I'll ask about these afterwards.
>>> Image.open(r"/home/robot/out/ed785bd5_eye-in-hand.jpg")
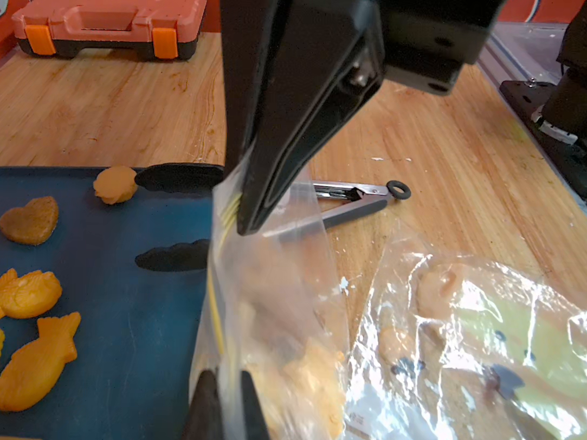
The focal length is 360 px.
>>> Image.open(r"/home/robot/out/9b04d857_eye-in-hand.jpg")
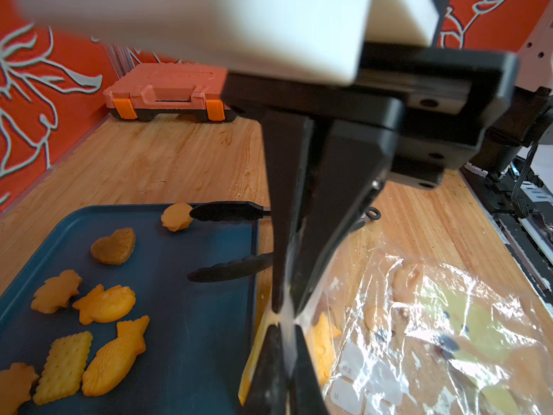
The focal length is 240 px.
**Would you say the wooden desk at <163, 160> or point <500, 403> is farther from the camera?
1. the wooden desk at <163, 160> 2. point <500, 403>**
1. the wooden desk at <163, 160>

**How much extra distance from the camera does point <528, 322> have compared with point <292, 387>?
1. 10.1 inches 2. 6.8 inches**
2. 6.8 inches

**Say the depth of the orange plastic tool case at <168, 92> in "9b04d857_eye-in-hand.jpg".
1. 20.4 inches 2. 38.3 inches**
1. 20.4 inches

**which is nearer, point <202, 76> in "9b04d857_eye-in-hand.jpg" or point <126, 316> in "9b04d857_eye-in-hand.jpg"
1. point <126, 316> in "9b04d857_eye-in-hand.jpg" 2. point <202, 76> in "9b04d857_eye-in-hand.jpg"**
1. point <126, 316> in "9b04d857_eye-in-hand.jpg"

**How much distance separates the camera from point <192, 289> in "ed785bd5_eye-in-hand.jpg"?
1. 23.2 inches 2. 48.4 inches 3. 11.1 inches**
3. 11.1 inches

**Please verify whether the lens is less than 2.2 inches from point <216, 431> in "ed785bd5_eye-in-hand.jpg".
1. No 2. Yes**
1. No

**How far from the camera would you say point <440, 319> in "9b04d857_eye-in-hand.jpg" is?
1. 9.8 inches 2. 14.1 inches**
1. 9.8 inches

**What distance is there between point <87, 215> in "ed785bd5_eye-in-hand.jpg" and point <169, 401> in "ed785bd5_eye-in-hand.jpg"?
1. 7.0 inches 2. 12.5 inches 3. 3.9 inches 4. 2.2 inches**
1. 7.0 inches

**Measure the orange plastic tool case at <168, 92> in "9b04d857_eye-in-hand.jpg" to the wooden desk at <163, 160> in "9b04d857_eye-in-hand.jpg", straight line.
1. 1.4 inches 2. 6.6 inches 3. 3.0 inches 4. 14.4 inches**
2. 6.6 inches

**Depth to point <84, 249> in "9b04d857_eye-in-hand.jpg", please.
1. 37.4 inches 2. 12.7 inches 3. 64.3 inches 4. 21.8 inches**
2. 12.7 inches

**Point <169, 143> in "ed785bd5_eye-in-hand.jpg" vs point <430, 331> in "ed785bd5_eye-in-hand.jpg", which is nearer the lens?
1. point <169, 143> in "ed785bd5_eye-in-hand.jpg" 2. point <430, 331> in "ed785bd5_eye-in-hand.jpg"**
2. point <430, 331> in "ed785bd5_eye-in-hand.jpg"

